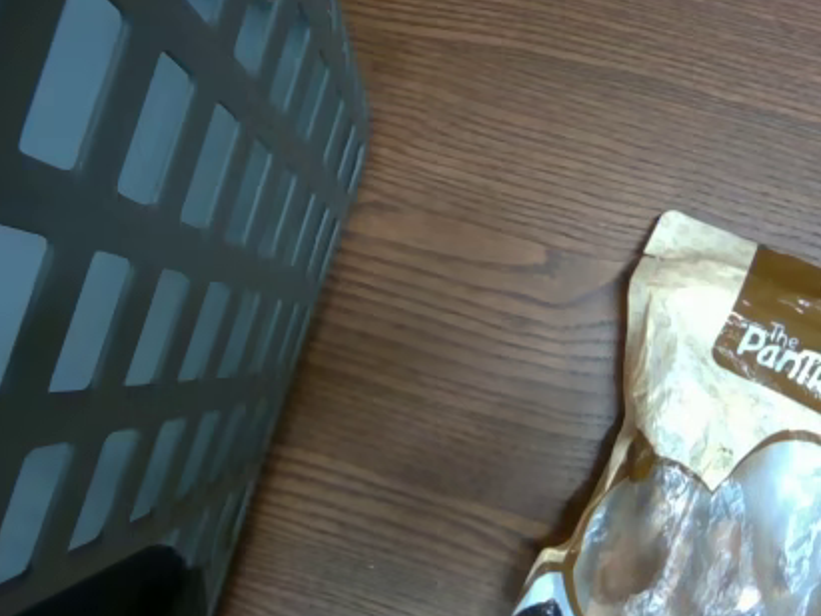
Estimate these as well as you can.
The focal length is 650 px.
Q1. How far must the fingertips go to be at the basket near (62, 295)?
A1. Approx. 9.9 cm

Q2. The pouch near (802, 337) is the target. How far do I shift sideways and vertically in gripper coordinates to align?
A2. Right: 12.7 cm, down: 4.1 cm

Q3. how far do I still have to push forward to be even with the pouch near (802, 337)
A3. Approx. 18.3 cm

